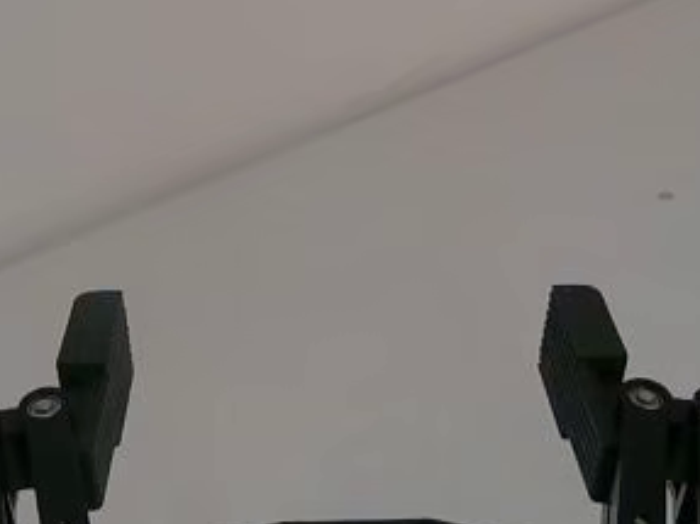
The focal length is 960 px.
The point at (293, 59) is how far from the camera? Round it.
Roughly 52 centimeters
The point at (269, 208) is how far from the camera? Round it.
Roughly 47 centimeters
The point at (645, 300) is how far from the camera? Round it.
Roughly 37 centimeters
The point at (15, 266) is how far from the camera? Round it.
Roughly 47 centimeters
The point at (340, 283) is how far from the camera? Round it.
Roughly 41 centimeters
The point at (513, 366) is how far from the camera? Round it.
Roughly 35 centimeters
